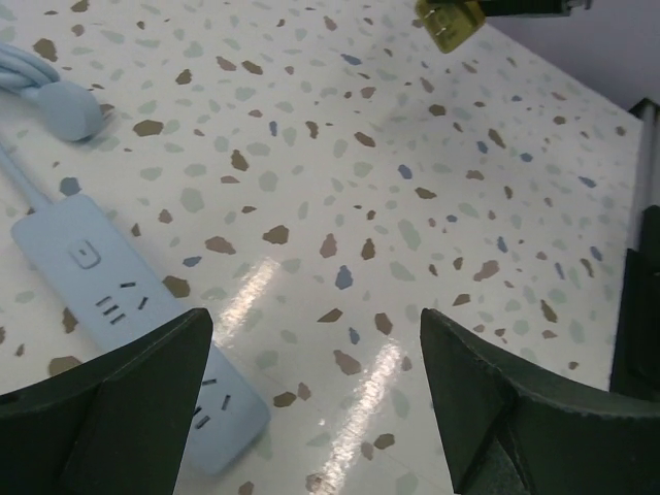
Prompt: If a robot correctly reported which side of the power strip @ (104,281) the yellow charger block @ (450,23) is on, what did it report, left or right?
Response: right

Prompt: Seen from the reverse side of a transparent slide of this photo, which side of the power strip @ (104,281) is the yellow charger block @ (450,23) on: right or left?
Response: left

